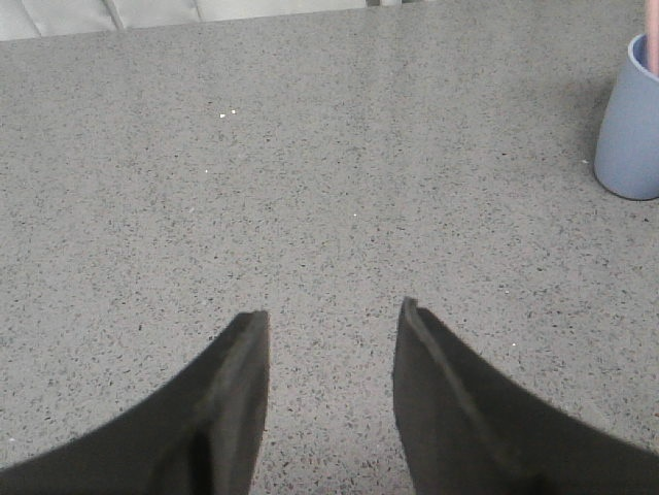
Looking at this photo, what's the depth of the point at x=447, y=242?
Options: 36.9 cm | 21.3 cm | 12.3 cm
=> 36.9 cm
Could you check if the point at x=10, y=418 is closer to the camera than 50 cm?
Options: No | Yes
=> Yes
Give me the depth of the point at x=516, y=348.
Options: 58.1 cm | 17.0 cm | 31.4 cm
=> 31.4 cm
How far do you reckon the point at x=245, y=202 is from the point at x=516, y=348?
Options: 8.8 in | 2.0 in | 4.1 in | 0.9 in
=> 8.8 in
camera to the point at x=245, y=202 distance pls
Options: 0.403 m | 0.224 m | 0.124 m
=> 0.403 m
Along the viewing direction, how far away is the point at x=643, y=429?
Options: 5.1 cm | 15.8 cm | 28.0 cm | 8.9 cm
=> 28.0 cm
